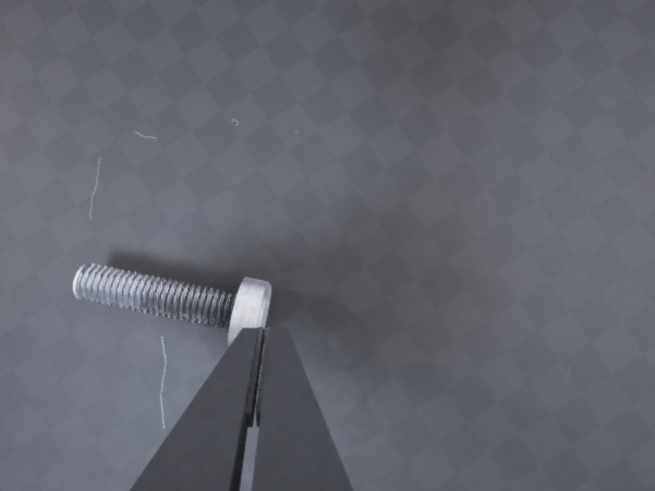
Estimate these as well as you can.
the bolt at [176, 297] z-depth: 11.7cm.
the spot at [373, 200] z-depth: 13.7cm.
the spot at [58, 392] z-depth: 12.8cm.
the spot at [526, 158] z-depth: 14.1cm.
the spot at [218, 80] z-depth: 13.6cm.
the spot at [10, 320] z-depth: 12.8cm.
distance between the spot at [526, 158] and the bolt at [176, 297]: 12.3cm.
